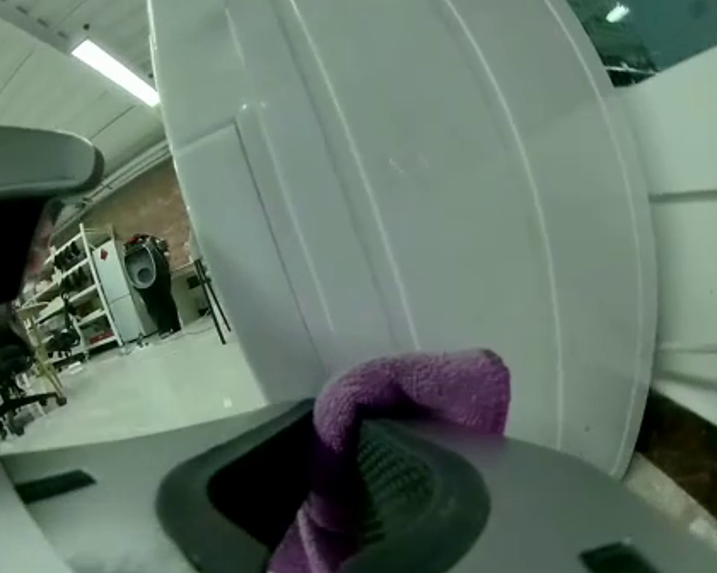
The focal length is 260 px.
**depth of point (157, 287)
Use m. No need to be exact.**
2.26 metres.

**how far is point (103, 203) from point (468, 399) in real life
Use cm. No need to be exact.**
518 centimetres.

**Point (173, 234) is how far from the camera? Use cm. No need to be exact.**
314 centimetres.

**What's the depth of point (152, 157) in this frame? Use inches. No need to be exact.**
109 inches.

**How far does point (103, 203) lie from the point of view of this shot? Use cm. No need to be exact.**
291 centimetres.

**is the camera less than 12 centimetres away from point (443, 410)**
Yep.

